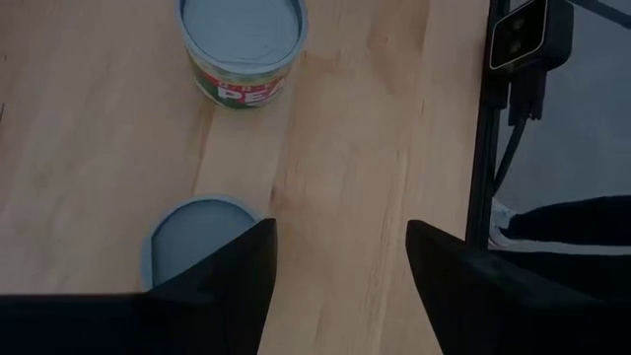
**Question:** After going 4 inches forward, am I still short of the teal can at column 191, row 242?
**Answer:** No.

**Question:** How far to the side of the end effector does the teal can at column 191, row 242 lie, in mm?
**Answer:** Maybe 76 millimeters to the left.

